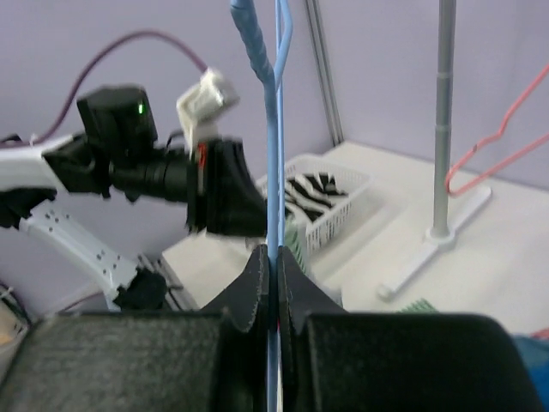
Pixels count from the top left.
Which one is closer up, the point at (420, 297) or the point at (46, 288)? the point at (420, 297)
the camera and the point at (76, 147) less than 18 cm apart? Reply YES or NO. NO
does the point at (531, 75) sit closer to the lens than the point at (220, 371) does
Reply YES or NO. NO
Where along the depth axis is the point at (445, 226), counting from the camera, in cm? 63.8 cm
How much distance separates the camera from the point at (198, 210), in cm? 34.8 cm
